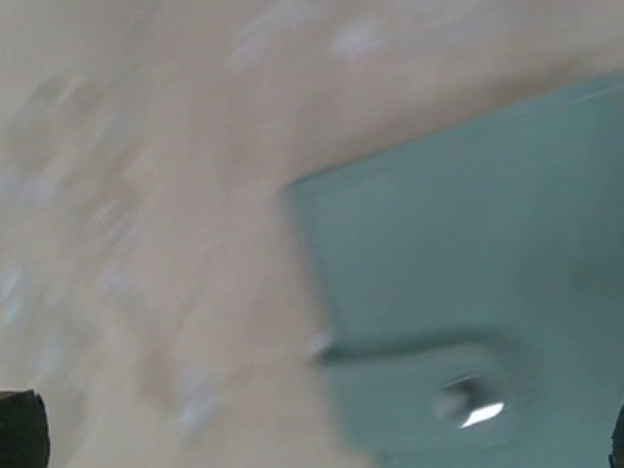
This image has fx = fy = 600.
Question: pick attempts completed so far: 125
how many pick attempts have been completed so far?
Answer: 125 pick attempts have been completed so far.

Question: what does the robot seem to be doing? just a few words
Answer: maybe approaching an item, hard to tell

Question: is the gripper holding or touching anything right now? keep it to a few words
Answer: nothing, as far as i can see

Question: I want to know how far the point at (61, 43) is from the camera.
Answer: It's roughly 167 millimeters from the lens.

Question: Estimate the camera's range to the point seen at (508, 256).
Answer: Estimated at 126 millimeters.

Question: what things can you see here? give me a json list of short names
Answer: ["green flat item with a snap flap", "beige mottled surface", "dark gripper tips"]

